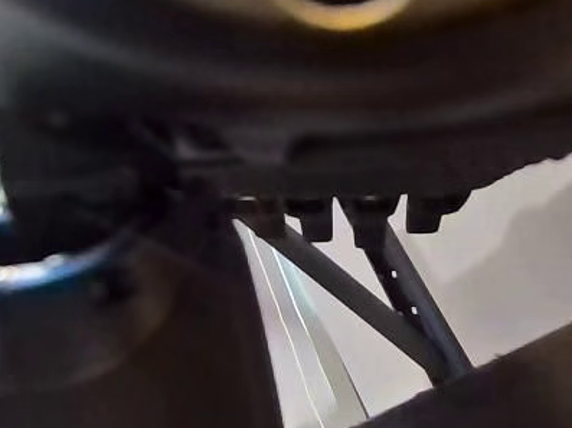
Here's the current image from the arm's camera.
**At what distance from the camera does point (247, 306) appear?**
approx. 6.9 cm

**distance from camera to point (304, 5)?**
approx. 5.0 cm

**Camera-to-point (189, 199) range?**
approx. 6.3 cm

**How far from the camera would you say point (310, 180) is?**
approx. 6.8 cm

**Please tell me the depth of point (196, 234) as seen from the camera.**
approx. 6.2 cm

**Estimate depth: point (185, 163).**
approx. 6.2 cm

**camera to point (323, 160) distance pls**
approx. 6.3 cm

